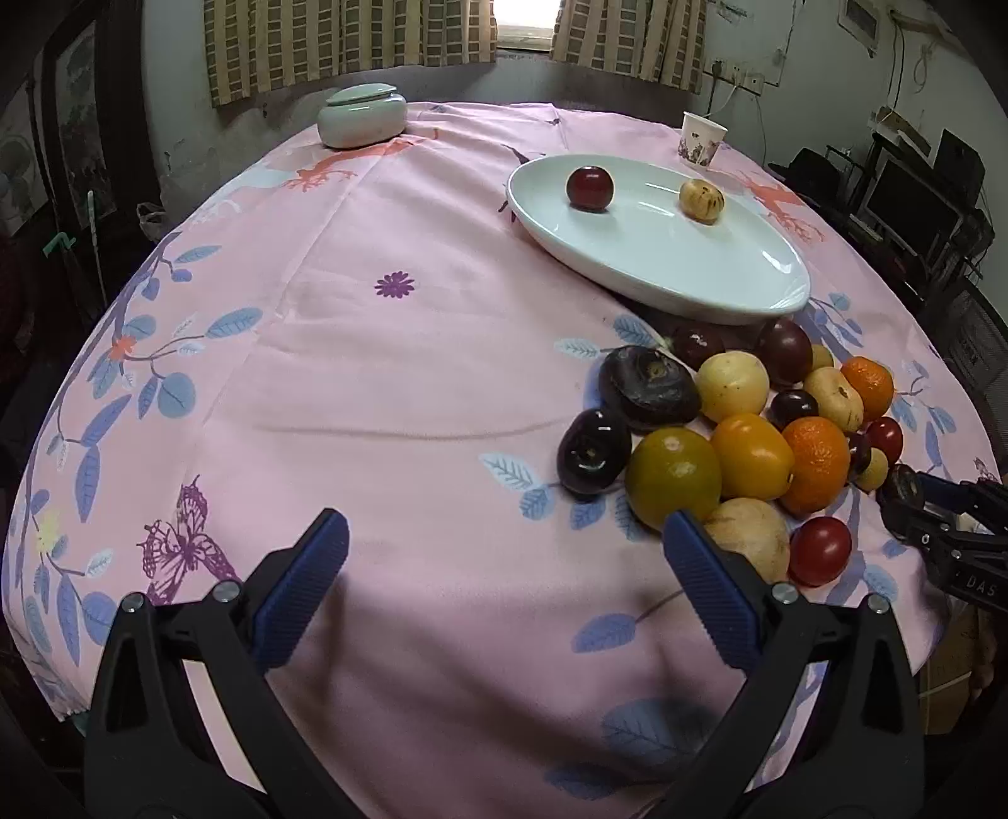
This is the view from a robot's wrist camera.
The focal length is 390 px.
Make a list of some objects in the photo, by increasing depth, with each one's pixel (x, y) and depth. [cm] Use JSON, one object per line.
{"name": "pale yellow fruit", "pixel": [753, 529], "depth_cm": 10.9}
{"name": "yellow tomato", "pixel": [756, 462], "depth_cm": 12.3}
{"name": "pale yellow fruit", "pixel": [733, 382], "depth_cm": 15.1}
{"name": "red grape", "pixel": [787, 406], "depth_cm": 16.0}
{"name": "pale yellow fruit", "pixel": [822, 356], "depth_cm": 18.5}
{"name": "white oval plate", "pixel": [738, 269], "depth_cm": 26.6}
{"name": "red cherry tomato", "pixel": [589, 188], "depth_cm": 27.5}
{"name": "pale yellow fruit", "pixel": [700, 200], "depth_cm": 29.4}
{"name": "white ceramic jar", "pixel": [358, 116], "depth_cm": 39.8}
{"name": "paper cup", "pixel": [700, 137], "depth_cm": 41.5}

